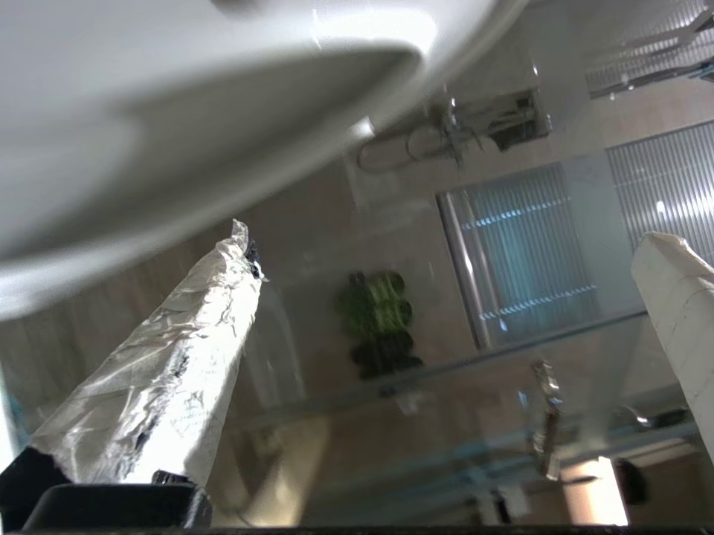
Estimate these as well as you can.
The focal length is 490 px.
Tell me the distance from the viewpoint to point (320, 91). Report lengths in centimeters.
31.3 cm.
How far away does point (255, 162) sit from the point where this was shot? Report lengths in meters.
0.363 m.
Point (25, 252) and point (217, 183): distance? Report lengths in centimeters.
15.4 cm.
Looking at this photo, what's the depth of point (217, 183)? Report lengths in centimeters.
37.4 cm.
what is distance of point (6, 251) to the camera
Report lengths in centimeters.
37.8 cm.
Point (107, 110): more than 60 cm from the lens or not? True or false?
False.
